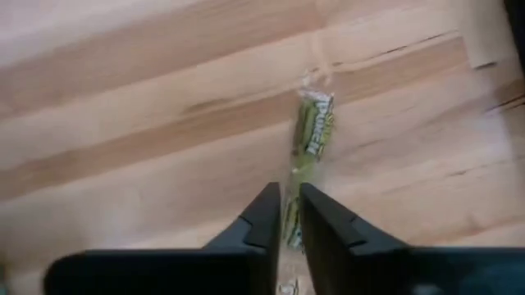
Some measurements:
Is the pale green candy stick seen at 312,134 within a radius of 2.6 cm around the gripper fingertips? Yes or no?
no
